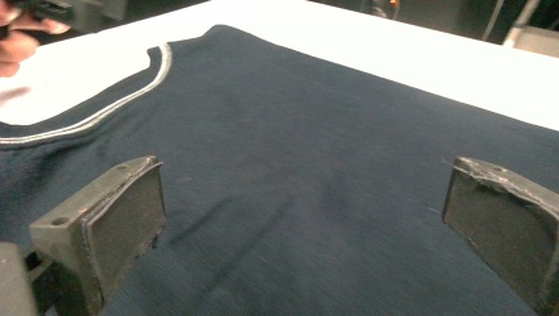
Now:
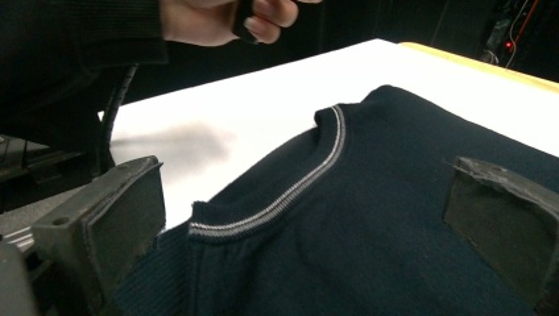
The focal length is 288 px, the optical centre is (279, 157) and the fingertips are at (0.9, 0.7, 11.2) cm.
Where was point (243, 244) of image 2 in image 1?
[37, 148]
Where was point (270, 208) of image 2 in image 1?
[78, 125]
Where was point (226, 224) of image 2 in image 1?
[21, 136]
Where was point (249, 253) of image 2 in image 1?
[42, 154]
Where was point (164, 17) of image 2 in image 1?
out of view
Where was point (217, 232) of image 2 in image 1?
[7, 141]
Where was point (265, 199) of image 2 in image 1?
[73, 118]
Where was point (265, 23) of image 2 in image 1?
out of view
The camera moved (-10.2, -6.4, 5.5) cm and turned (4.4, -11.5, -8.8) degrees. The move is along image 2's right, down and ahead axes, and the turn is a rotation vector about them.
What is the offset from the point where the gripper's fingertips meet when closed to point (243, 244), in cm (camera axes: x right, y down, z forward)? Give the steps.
Same point in image 1: (37, 148)
Lens distortion: small
With the camera's turn undone = (37, 148) rotated by (-4.4, 11.5, 8.8) degrees = (125, 142)
Disparity in x = 125 - 243 = -118 px
Pixels from centre = 125 - 279 = -154 px
Depth = (focal length * move right - pixels from centre * move ahead) / disparity = (288 * (-10.2) - (-154) * 5.5) / (-118) = (-2937.6 - (-847)) / (-118) = -2090.6 / (-118) = 17.7 cm
Right of the camera = (x - centre x) * depth / focal length = (243 - 279) * 17.7 / 288 = -2.2 cm
Down from the camera = (y - centre y) * depth / focal length = (244 - 157) * 17.7 / 288 = 5.3 cm
Offset = (right, down, depth) - fingertips = (-2.2, 5.3, 17.7) - (0.9, 0.7, 11.2) = (-3.1, 4.6, 6.5) cm
Between the fingers? no
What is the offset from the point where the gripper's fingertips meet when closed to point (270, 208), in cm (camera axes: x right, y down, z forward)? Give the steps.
Same point in image 1: (78, 125)
Lens distortion: small
With the camera's turn undone = (78, 125) rotated by (-4.4, 11.5, 8.8) degrees = (160, 127)
Disparity in x = 160 - 270 = -110 px
Pixels from centre = 160 - 279 = -119 px
Depth = (focal length * move right - pixels from centre * move ahead) / disparity = (288 * (-10.2) - (-119) * 5.5) / (-110) = (-2937.6 - (-654.5)) / (-110) = -2283.1 / (-110) = 20.8 cm
Right of the camera = (x - centre x) * depth / focal length = (270 - 279) * 20.8 / 288 = -0.7 cm
Down from the camera = (y - centre y) * depth / focal length = (208 - 157) * 20.8 / 288 = 3.7 cm
Offset = (right, down, depth) - fingertips = (-0.7, 3.7, 20.8) - (0.9, 0.7, 11.2) = (-1.6, 3.0, 9.6) cm
Between the fingers? no
